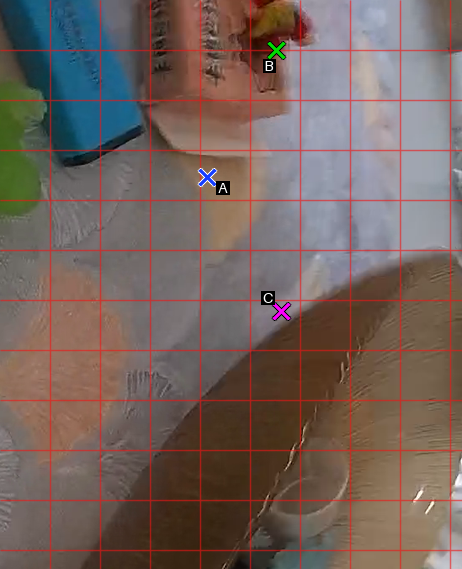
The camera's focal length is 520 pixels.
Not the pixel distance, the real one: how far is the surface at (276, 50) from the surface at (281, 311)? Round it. 11cm
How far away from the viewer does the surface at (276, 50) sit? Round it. 16cm
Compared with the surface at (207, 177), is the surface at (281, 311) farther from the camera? Yes
